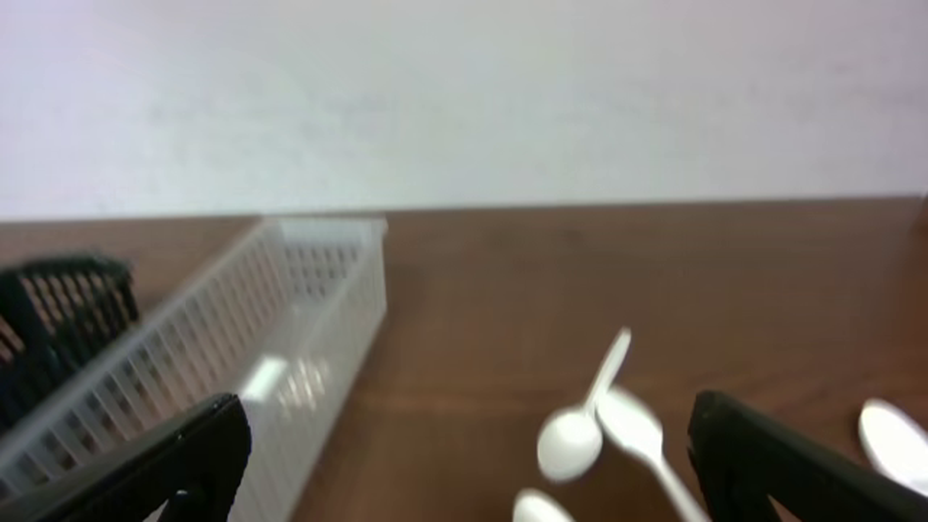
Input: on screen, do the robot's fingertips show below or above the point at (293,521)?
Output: above
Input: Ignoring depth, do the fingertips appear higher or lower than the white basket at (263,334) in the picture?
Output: lower
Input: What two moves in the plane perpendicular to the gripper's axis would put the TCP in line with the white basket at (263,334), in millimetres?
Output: left: 181 millimetres / down: 168 millimetres
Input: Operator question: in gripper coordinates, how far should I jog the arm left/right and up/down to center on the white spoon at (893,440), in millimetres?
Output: right: 275 millimetres / down: 157 millimetres
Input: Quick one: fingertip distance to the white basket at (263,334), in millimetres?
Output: 379 millimetres
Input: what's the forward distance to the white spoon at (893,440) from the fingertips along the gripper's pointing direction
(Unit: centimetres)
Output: 15.3 centimetres
